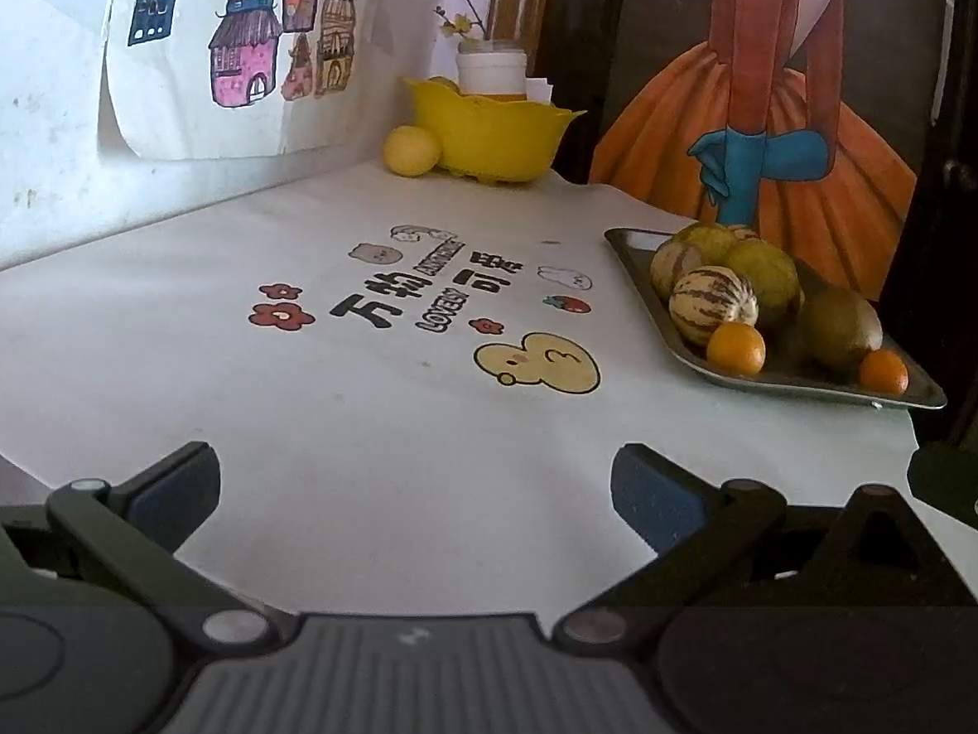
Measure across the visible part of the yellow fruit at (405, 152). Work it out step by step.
Physical size ≈ 6.2 cm
Opposite edges: (382, 152), (440, 152)
Size in pixels = 440 - 382 = 58 px
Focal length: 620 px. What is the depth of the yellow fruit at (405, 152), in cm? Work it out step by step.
Depth = focal length · physical size / size in pixels = 620 · 6.2 / 58 = 66.3 cm
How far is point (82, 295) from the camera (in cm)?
26.0
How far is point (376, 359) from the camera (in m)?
0.266
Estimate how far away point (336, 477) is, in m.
0.188
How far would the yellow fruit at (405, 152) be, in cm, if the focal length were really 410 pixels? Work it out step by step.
Depth = focal length · physical size / size in pixels = 410 · 6.2 / 58 = 43.8 cm
